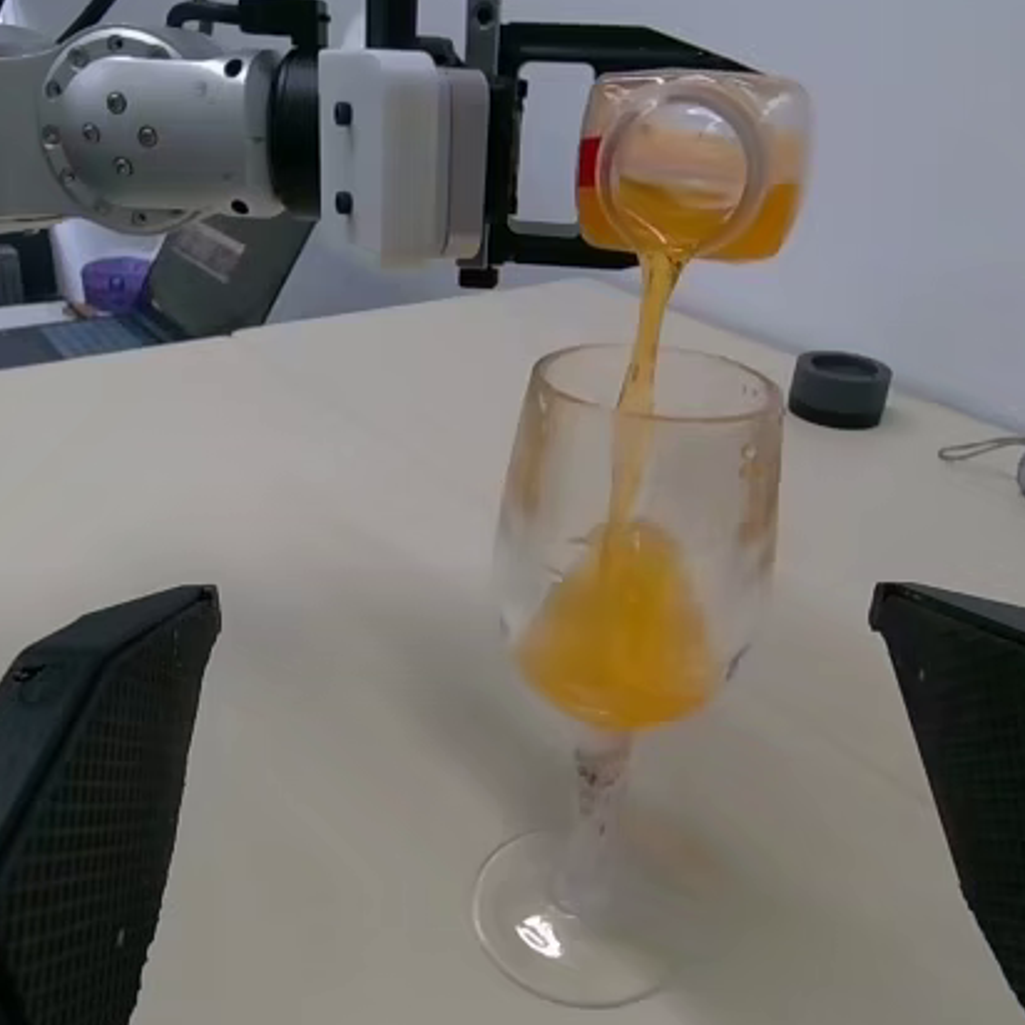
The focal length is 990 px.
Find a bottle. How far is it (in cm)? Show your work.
Pixel: (695, 155)
Opposite edges: (579, 150), (805, 173)
Size in the image = sqrt((805 - 579)^2 + (173 - 150)^2) = 227 px
Actual size ≈ 5.6 cm
Distance = focal length * actual size / size in the image = 990 * 5.6 / 227 = 24.4 cm
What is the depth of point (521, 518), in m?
0.252
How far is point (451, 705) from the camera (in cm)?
39.4
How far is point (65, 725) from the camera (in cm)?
7.0
